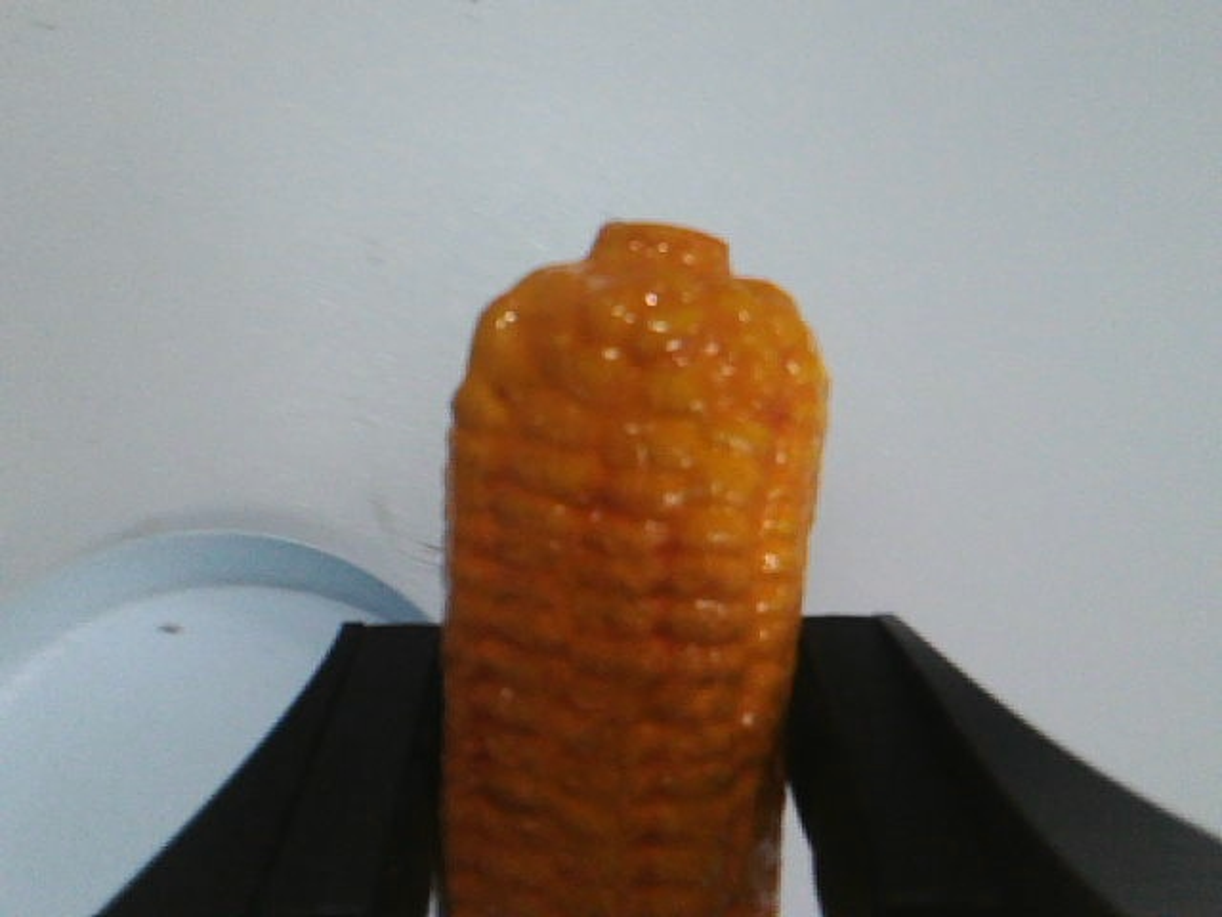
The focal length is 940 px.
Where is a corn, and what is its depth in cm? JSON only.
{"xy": [642, 396], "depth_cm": 9.2}
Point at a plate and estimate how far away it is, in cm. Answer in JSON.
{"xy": [149, 663], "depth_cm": 27.5}
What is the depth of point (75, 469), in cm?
29.8
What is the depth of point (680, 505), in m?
0.091
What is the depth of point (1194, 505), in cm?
29.6
